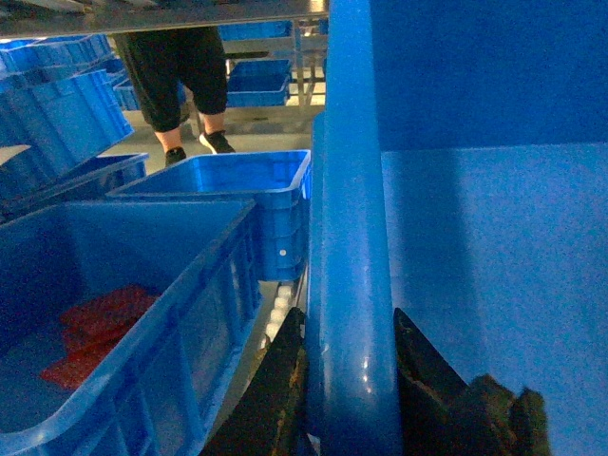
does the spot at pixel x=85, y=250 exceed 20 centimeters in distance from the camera yes
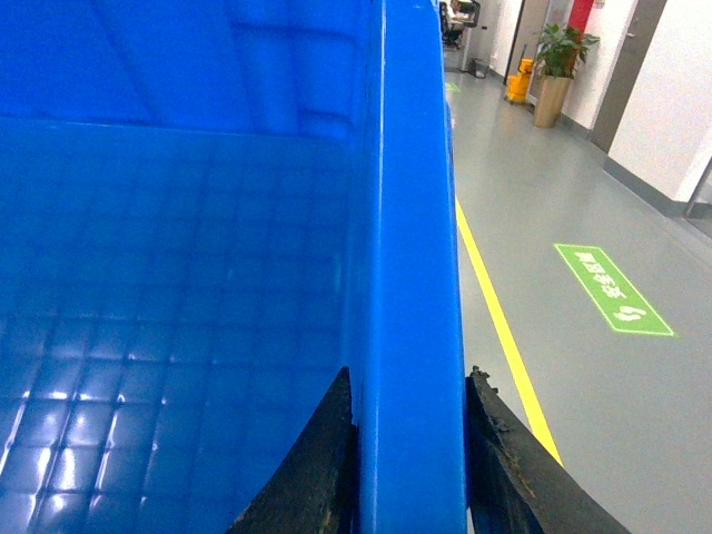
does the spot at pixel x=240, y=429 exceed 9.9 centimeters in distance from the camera yes
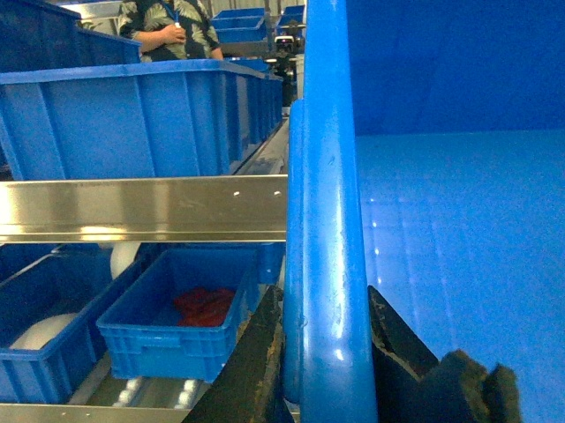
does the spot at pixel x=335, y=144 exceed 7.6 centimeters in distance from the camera yes
